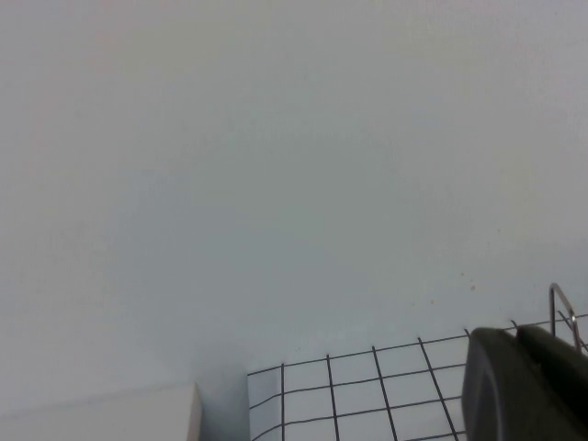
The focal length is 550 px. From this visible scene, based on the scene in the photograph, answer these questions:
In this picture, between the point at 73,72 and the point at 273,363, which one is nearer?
the point at 73,72

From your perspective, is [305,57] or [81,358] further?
[81,358]

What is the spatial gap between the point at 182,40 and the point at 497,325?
435mm

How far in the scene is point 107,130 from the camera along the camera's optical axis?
1.645ft

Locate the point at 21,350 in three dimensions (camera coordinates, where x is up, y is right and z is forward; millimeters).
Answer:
(-131, -286, 596)

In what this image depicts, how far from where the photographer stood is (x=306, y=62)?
1.581 ft

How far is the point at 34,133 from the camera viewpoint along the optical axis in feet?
1.637

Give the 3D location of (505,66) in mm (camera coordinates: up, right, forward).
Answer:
(143, 191, 497)

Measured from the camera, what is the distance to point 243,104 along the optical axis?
495 mm

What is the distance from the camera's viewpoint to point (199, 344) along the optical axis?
0.606 meters

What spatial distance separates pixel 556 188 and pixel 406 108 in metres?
0.176

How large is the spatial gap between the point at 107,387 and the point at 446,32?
1.651 feet

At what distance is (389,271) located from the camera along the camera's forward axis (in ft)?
1.900

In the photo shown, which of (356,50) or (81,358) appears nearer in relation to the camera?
(356,50)

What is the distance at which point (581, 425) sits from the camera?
2.98 inches

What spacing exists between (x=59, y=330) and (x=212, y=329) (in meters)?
0.160

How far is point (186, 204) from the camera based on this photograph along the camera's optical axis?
53.6 centimetres

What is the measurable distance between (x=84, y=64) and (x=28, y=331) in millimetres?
290

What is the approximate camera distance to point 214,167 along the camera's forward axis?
1.708 ft

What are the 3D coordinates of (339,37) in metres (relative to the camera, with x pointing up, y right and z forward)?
(0.162, 0.041, 0.473)

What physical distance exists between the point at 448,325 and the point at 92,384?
0.398 m
